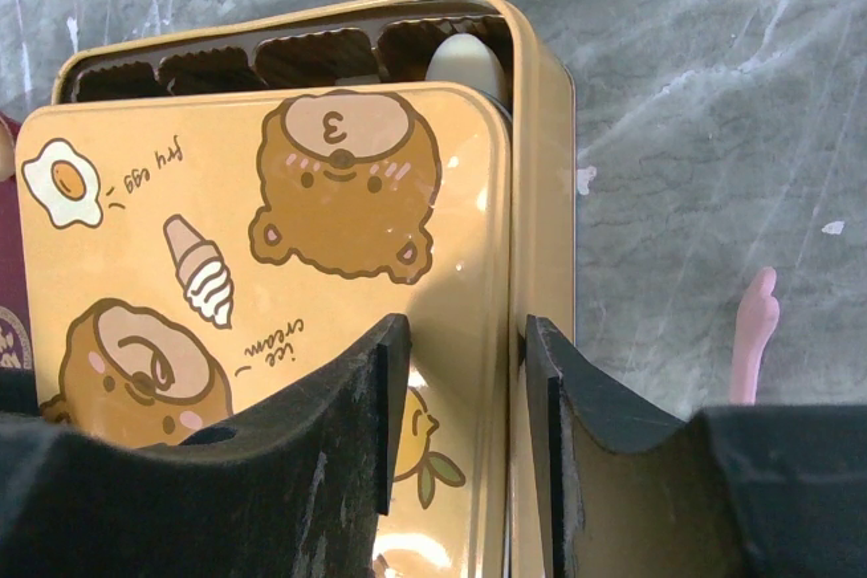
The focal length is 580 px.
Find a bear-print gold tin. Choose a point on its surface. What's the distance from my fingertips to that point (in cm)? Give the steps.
Where the fingertips would meet: pixel (468, 329), depth ≈ 14.9 cm
Bear-print gold tin: pixel (298, 192), depth ≈ 16.2 cm
Ahead = object depth − fingertip depth = 16.2 − 14.9 = 1.3 cm
Right of the fingertips ≈ -4.8 cm
Down from the fingertips ≈ -3.7 cm
Straight-line distance = √(ahead² + right² + down²) = √(1.3² + (-4.8)² + (-3.7)²) = 6.2 cm
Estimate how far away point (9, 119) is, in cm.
28.6
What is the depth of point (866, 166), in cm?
16.5
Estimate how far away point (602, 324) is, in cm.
19.5
